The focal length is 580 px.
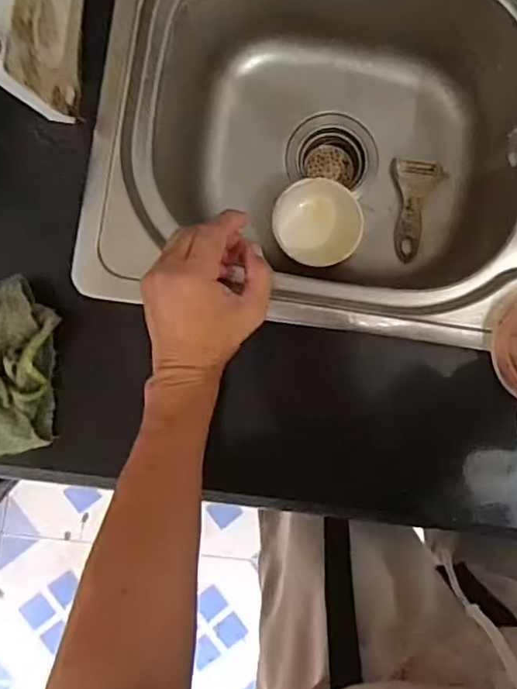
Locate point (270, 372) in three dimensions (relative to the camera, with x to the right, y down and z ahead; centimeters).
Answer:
(2.6, 4.2, 98.8)

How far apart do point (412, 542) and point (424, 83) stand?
19.80 inches

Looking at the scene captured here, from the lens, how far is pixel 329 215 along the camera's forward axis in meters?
0.61

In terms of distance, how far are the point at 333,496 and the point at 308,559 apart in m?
0.40

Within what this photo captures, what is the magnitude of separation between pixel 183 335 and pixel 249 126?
330 millimetres

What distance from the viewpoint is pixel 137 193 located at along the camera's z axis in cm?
48.9

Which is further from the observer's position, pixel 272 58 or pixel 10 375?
pixel 272 58

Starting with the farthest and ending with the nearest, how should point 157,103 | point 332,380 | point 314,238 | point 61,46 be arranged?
1. point 332,380
2. point 314,238
3. point 157,103
4. point 61,46

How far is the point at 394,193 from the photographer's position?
0.67 meters

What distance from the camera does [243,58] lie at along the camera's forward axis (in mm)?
643

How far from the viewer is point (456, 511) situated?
2.757 ft

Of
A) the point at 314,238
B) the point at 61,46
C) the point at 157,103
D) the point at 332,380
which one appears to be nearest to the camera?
the point at 61,46

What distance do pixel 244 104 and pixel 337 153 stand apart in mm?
134

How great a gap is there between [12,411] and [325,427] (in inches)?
22.54

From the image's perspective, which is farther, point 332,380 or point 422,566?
point 332,380

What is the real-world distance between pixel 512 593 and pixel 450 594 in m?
0.08

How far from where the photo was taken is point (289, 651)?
0.49 m

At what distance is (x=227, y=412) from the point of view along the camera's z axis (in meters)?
1.00

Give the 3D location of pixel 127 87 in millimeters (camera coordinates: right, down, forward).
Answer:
(-108, -217, 479)

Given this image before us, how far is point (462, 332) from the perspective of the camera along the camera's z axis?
468mm

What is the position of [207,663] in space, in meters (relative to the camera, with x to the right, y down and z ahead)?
(-0.096, 0.680, 1.376)

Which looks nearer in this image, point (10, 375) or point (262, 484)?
point (10, 375)

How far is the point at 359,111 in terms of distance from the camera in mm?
660
